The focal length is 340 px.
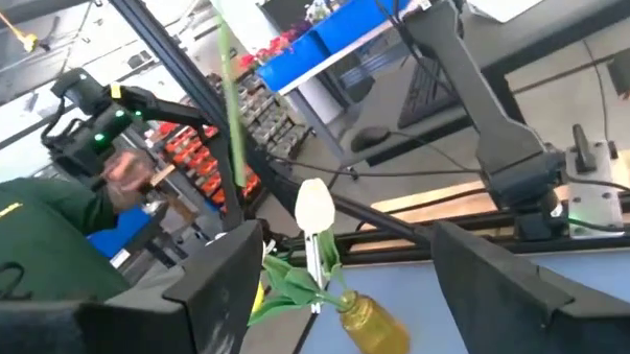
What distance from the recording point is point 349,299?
1.411 ft

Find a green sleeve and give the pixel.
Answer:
[99,211]

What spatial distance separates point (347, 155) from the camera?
3.087 ft

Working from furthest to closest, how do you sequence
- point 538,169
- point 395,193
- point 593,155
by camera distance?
point 395,193 → point 593,155 → point 538,169

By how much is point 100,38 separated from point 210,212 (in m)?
2.801

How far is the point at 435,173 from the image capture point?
0.749 meters

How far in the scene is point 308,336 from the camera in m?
0.587

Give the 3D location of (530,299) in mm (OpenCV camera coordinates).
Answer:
(41, 23, 62)

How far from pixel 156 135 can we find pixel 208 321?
12.544ft

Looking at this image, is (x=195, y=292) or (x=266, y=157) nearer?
(x=195, y=292)

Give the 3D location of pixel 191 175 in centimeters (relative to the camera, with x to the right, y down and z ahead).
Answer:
(-129.3, -1.0, 353.4)

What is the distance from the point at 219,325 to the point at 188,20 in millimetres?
5035

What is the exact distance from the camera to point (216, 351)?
70 millimetres

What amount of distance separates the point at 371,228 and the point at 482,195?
22.7cm

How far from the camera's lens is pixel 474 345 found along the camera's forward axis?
0.081m

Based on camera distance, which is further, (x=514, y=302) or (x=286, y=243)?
(x=286, y=243)

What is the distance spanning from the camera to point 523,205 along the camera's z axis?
416mm

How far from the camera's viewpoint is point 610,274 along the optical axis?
0.374 m
